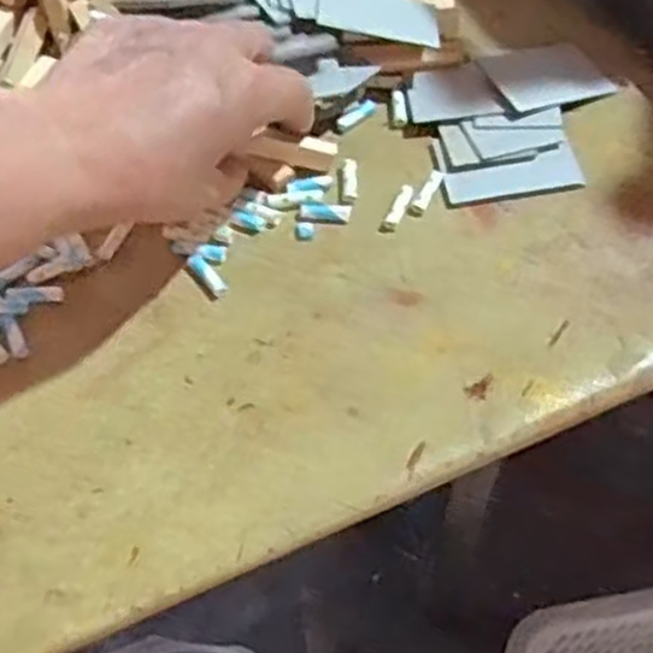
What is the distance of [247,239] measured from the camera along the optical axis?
0.403 metres

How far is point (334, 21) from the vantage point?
0.428 metres

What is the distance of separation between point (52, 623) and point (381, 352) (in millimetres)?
165

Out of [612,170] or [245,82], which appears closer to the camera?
[245,82]

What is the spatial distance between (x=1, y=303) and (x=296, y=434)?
0.473 feet

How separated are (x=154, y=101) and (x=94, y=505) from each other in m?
0.152

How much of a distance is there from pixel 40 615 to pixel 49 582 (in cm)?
1.2

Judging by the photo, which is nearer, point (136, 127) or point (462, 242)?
point (136, 127)

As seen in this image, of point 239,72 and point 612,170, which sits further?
point 612,170

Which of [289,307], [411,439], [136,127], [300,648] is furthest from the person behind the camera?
[300,648]

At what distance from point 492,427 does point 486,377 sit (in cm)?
2.2

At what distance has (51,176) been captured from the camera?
28.6 centimetres

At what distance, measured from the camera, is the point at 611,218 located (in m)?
0.407

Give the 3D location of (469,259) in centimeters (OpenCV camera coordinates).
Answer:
(6.2, -2.9, 39.6)

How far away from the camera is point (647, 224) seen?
404mm

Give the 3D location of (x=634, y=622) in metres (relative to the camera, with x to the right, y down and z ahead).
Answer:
(0.253, 0.244, 0.753)

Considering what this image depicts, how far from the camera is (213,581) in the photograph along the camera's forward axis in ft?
1.056

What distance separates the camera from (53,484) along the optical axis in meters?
0.338

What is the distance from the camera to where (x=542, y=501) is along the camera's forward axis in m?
1.107

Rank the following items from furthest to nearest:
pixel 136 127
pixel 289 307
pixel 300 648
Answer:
pixel 300 648
pixel 289 307
pixel 136 127

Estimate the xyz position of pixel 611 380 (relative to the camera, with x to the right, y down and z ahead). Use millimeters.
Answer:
(112, 21, 359)

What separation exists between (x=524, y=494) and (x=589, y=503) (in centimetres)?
7.6

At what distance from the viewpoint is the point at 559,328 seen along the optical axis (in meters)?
0.373
